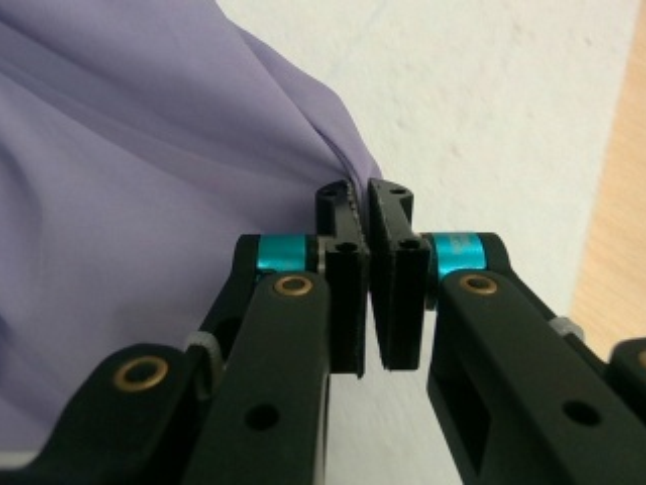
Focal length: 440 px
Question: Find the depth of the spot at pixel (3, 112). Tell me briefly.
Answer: About 11.8 centimetres.

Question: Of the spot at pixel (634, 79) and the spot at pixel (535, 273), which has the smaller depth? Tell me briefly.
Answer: The spot at pixel (535, 273).

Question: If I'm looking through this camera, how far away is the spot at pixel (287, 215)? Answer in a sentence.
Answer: Its depth is about 13.9 centimetres.

